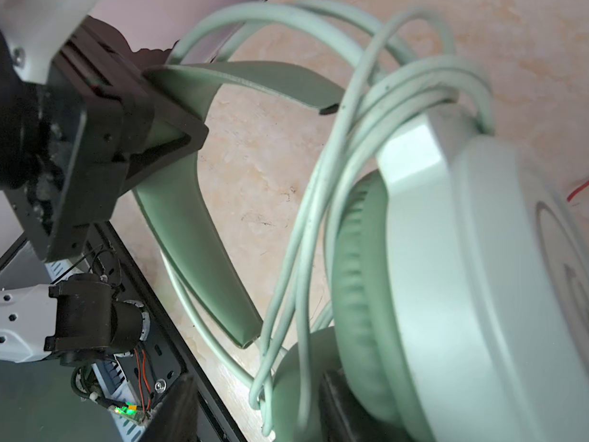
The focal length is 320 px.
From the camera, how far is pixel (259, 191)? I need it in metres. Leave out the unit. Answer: 0.465
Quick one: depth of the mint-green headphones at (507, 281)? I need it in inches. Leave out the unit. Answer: 2.6
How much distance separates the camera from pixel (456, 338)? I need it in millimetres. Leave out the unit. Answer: 66
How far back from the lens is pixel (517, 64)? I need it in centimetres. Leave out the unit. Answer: 43.0
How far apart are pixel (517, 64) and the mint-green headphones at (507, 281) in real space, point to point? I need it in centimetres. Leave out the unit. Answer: 47.5
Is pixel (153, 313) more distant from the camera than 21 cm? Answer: Yes.
